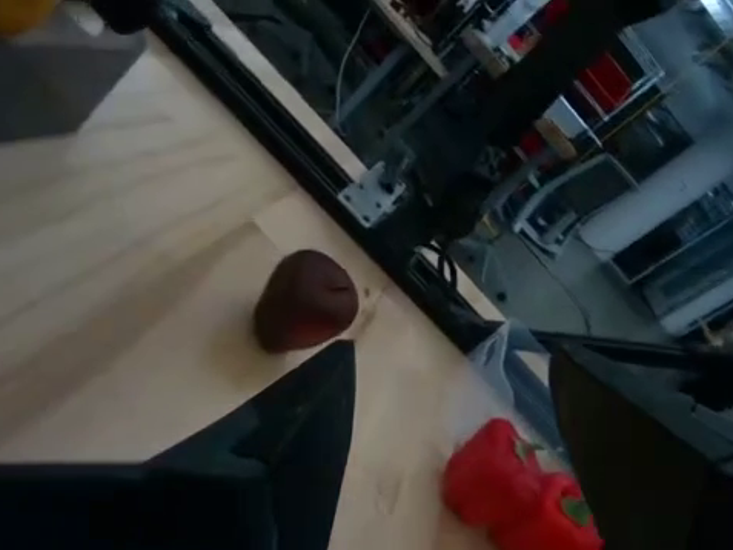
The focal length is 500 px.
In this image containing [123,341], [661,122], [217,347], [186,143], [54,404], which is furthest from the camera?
[661,122]

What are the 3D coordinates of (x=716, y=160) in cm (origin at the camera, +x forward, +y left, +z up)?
(424.7, -319.9, 104.9)

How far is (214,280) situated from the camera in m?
0.375

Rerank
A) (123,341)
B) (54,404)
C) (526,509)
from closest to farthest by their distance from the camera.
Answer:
(54,404)
(123,341)
(526,509)

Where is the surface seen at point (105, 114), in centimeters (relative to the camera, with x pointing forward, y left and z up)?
(40.5, 20.1, 12.5)

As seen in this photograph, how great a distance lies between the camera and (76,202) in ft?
1.094

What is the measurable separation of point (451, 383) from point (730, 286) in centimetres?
524.4

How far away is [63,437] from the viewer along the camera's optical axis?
245 millimetres

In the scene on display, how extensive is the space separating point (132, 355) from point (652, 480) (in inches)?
11.33

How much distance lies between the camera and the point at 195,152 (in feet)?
1.497

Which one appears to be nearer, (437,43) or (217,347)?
(217,347)

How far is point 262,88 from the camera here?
1.905 ft

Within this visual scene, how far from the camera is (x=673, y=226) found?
180.47 inches

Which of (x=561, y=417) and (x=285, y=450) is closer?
(x=285, y=450)

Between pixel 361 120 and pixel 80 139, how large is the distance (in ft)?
9.235

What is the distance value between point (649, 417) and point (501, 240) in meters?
3.719

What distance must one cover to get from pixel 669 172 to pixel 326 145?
481.1cm

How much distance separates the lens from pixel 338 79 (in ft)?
10.194

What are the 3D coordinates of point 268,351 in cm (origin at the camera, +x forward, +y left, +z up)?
(36.7, 7.0, -5.5)

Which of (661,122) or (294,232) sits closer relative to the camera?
(294,232)

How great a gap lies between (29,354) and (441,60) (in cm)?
239.8

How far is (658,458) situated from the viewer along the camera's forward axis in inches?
2.51

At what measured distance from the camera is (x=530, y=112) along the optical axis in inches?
17.96
